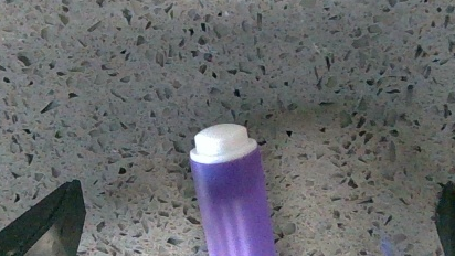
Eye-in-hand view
Self-check: in my camera frame, up or down to aim at the purple pen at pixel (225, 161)?
Up.
How far away from the viewer does the purple pen sit? No need to be exact. Say it as you would aloud.
Nine centimetres.
